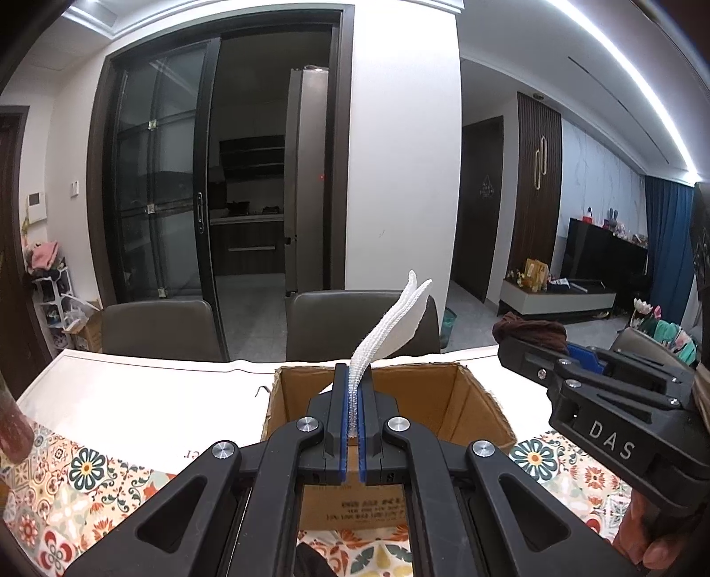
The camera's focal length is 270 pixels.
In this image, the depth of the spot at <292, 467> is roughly 0.06 m.
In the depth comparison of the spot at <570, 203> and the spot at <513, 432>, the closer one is the spot at <513, 432>.
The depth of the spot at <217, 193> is 3.04 m.
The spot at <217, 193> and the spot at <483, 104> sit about 3.43 m from each other.
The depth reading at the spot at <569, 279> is 2.34 m.
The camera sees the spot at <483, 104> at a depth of 2.22 m.
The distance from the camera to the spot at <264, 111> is 2.62 m.
